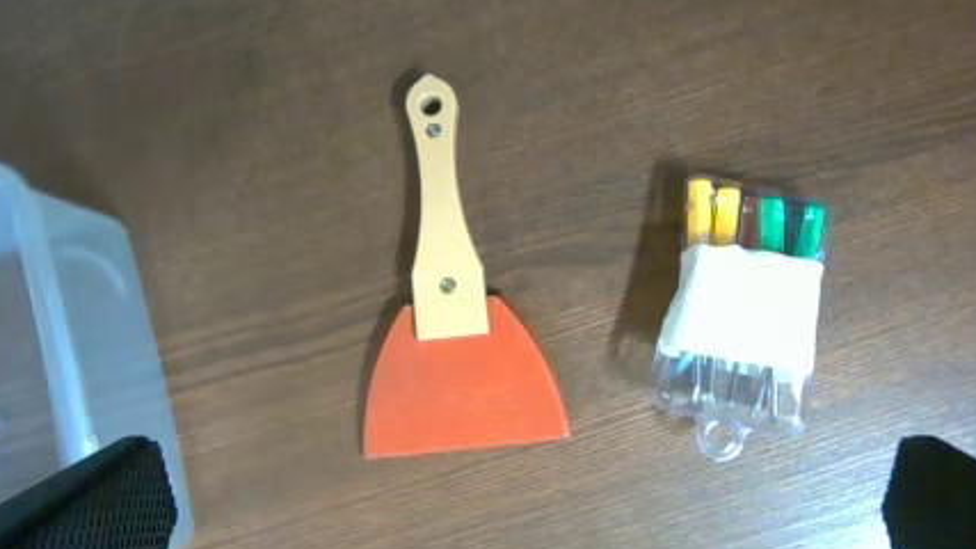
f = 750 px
> If the photo were flipped upside down, which of the orange scraper or the wooden handle would end up nearer the bottom edge?
the wooden handle
> If a gradient fades the image to black at its top edge, which of the wooden handle or the orange scraper would be dimmed more?
the wooden handle
